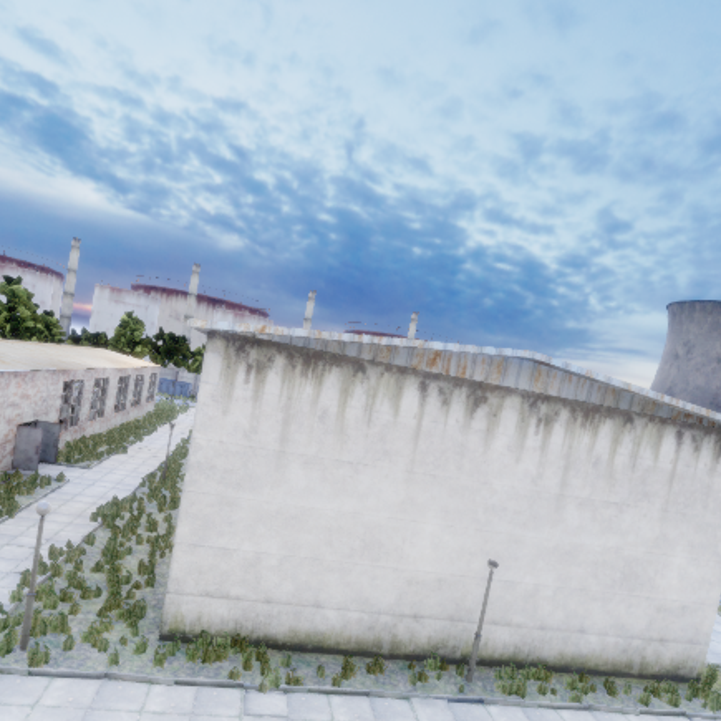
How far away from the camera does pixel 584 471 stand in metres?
14.9

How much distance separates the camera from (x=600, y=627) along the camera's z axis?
14.9 meters

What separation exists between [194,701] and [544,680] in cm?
910

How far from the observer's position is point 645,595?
15.2 metres

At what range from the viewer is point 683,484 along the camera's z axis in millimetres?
15441

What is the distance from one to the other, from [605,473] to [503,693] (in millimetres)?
6732

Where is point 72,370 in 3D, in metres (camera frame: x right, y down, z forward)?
(-17.40, 0.86, 32.32)

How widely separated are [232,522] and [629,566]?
11.6 metres

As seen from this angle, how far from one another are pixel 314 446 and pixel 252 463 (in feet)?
5.27

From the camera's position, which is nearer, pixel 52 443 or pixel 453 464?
pixel 453 464

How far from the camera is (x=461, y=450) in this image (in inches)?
560

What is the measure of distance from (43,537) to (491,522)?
604 inches

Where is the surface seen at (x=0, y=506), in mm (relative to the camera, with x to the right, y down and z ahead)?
(-14178, 5882, 20469)

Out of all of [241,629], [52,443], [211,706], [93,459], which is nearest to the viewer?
[211,706]

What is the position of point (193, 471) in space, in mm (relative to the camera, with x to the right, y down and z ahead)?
(-4163, 2851, 12993)

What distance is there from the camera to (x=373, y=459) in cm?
1380

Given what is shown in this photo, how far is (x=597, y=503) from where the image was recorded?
14940mm

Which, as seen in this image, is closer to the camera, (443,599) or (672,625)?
(443,599)

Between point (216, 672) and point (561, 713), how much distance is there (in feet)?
28.8

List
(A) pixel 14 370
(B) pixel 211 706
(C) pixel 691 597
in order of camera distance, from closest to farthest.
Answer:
(B) pixel 211 706 → (C) pixel 691 597 → (A) pixel 14 370

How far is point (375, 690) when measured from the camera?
1196cm

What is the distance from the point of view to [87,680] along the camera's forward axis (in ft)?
35.3

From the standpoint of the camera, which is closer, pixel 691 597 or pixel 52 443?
pixel 691 597
